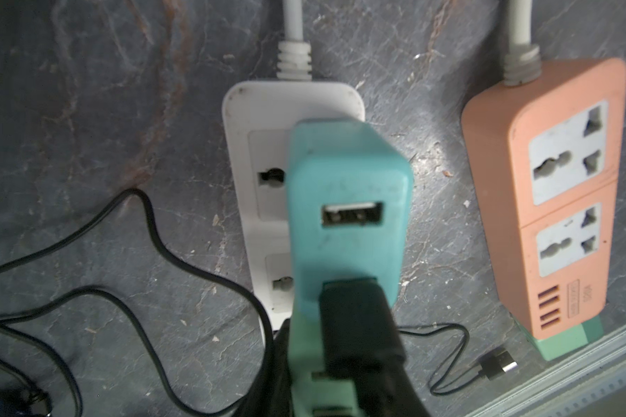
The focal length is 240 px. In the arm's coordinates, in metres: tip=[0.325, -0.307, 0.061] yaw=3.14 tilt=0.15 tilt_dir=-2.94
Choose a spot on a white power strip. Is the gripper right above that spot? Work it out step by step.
White power strip: pixel (264, 106)
Spot straight below the gripper: (319, 254)
Offset right in the image ≈ -0.021 m
Offset up in the image ≈ 0.080 m
Image right, in the arm's axes = (cos(yaw), sin(yaw)) = (cos(3.14), sin(3.14)) = (-1.000, 0.002)
Image up, in the arm's axes = (-sin(yaw), cos(yaw)) = (-0.002, -1.000)
Move = offset right × image right + offset up × image up = -0.021 × (-1.000, 0.002) + 0.080 × (-0.002, -1.000) = (0.021, -0.080) m
Goal = tip + move = (0.325, -0.307) + (0.021, -0.080) = (0.346, -0.387) m
Length of the move = √(0.021² + (-0.080)²) = 0.083 m
Lined up (within 0.02 m)? 0.083 ≥ 0.02, so no
